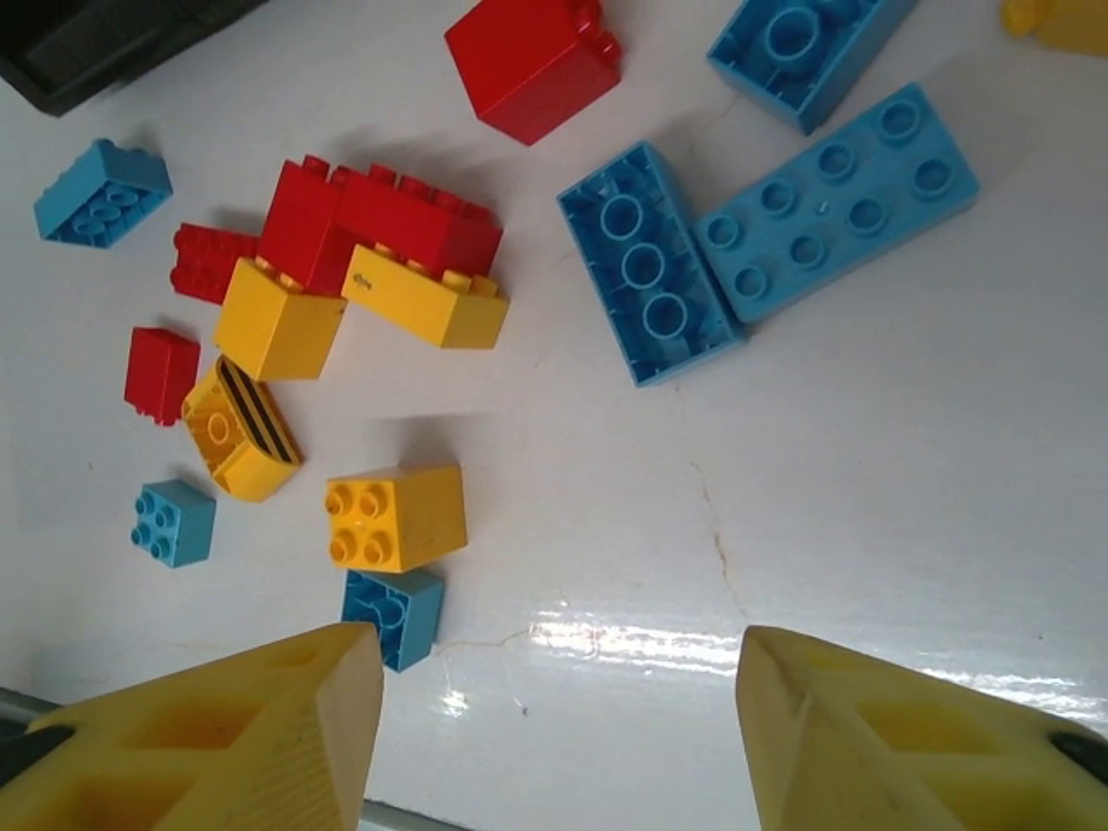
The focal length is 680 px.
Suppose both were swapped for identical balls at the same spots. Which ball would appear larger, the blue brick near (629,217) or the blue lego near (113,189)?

the blue brick

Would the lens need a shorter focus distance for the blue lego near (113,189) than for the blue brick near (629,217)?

no

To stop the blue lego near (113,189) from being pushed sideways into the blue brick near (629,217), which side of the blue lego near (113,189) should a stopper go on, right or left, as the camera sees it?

right

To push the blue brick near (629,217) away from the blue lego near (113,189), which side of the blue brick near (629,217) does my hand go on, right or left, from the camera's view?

left

